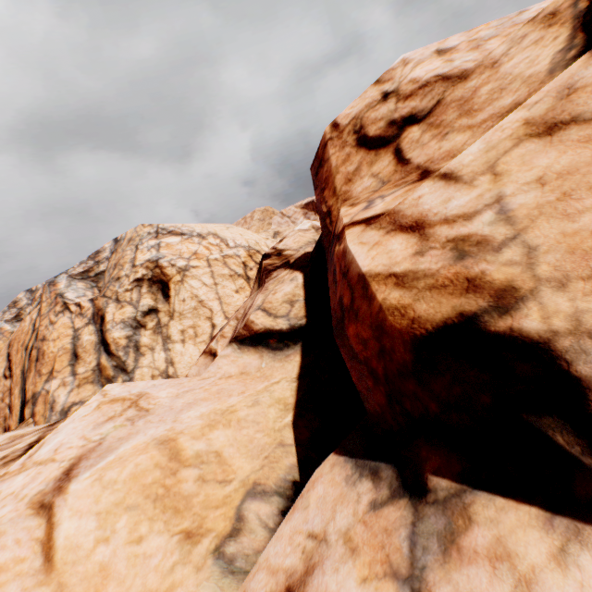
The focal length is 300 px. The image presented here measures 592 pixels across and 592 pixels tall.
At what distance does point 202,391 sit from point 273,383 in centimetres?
132

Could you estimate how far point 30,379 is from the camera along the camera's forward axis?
16312 mm

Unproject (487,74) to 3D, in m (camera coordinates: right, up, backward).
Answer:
(2.53, 2.92, -3.91)

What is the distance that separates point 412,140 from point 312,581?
5.31m

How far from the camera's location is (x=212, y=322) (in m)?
16.0

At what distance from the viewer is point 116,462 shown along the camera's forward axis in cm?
402

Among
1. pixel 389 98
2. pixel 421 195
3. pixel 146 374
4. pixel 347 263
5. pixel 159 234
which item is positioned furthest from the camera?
pixel 159 234

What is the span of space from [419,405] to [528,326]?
103cm

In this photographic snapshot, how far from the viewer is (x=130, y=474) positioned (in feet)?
12.6

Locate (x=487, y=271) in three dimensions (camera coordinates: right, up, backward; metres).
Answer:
(1.34, 0.17, -2.08)

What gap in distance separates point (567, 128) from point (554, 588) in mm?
2903

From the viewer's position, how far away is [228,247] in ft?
59.7

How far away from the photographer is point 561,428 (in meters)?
1.62

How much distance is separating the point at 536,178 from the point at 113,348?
17.1m

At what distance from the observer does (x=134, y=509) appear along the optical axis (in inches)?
141

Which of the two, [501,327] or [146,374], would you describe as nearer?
[501,327]

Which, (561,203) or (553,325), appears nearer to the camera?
(553,325)

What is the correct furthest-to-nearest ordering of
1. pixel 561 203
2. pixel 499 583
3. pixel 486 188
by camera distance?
pixel 486 188 → pixel 561 203 → pixel 499 583

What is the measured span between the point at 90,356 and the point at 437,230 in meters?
17.8

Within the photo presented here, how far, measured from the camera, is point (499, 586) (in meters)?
1.50

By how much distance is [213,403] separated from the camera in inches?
195

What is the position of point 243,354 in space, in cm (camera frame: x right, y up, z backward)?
(-107, -120, -605)

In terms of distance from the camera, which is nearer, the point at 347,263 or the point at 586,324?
the point at 586,324
